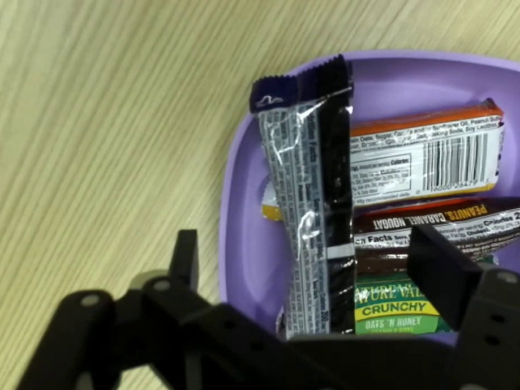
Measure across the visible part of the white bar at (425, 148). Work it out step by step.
Real size ~ 4.2 cm
Edges: (421, 115), (433, 197)
Size in pixels = sqrt((433 - 421)**2 + (197 - 115)**2) = 83 px
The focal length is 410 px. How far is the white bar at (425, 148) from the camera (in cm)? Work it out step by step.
Depth = focal length * real size / size in pixels = 410 * 4.2 / 83 = 20.7 cm
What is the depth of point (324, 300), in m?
0.209
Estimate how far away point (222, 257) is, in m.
0.212
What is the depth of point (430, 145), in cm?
19.9
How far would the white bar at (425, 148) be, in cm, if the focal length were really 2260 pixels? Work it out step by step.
Depth = focal length * real size / size in pixels = 2260 * 4.2 / 83 = 114.4 cm
